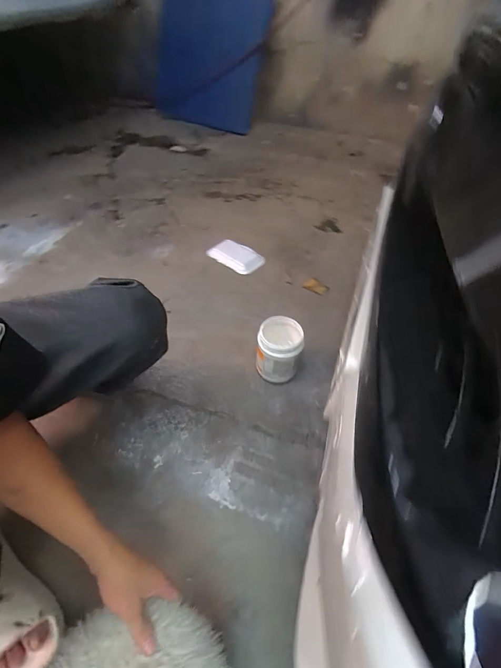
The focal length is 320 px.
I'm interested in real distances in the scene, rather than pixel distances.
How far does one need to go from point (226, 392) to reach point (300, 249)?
0.604 metres

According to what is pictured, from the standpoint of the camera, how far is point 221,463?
2.124 feet

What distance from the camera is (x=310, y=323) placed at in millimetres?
854

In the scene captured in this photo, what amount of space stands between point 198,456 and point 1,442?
0.378m

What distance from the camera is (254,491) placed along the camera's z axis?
2.014 ft

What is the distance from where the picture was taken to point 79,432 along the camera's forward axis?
666mm

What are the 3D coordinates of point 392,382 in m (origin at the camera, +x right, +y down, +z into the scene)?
(0.099, 0.034, 0.225)

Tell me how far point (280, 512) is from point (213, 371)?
1.094ft

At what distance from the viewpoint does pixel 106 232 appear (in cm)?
104.1

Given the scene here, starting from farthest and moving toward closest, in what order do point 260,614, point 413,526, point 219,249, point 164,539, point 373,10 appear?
point 373,10 > point 219,249 > point 164,539 > point 260,614 > point 413,526

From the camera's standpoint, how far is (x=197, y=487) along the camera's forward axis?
61.8cm

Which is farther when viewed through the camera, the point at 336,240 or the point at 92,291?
the point at 336,240

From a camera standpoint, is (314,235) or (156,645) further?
(314,235)

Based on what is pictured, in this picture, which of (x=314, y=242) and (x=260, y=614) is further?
(x=314, y=242)

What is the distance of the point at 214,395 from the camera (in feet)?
2.419

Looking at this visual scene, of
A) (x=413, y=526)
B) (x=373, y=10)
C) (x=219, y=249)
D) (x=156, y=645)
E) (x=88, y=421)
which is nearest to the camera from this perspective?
(x=413, y=526)

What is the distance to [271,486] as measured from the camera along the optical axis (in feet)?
2.031

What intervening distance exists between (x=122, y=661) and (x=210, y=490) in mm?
270

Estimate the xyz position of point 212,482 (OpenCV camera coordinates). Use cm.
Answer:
(-7.4, 28.8, 62.5)

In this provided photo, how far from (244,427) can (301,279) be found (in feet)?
1.607

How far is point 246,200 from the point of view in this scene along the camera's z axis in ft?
4.118

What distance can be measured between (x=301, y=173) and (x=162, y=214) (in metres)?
0.634

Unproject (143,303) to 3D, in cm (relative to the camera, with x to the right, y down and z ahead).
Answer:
(-14.5, -4.2, 43.8)
